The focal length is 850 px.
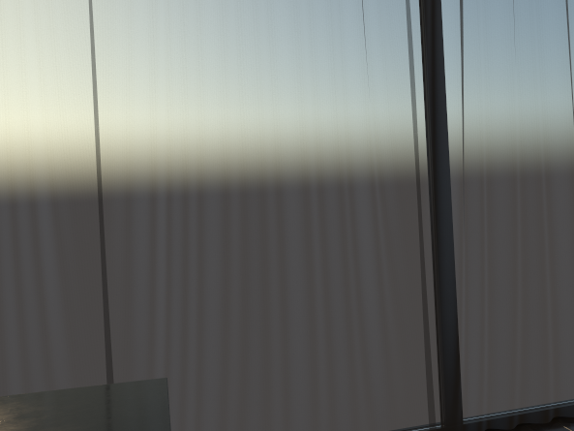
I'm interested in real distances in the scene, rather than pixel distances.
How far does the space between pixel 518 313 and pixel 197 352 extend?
3.93 ft

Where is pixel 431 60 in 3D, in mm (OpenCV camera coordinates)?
(541, -586, 3165)

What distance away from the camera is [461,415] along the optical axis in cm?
318

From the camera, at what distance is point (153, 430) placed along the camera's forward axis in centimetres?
75

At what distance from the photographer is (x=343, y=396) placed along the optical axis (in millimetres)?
3056

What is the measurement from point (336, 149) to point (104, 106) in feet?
2.55

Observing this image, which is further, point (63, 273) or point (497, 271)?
point (497, 271)

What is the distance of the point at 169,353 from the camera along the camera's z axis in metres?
2.93

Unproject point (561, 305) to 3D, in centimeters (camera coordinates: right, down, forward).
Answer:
(109, 36, 329)

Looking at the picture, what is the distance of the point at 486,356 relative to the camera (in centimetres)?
320

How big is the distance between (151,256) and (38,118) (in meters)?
0.55

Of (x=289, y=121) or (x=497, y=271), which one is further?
(x=497, y=271)

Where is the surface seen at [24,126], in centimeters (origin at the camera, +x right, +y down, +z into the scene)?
(-78, -27, 275)

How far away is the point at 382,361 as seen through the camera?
3.07 metres

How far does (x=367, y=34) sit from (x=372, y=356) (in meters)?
1.17

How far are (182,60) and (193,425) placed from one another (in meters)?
1.21

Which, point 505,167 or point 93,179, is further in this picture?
point 505,167

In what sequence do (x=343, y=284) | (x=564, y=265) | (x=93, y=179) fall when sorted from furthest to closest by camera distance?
1. (x=564, y=265)
2. (x=343, y=284)
3. (x=93, y=179)

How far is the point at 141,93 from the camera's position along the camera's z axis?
2.87 metres

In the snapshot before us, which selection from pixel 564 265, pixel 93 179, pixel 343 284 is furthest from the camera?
pixel 564 265

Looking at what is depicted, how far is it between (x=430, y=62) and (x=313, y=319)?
1048 mm

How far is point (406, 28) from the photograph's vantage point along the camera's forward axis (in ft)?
10.1

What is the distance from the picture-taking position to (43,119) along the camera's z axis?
284cm
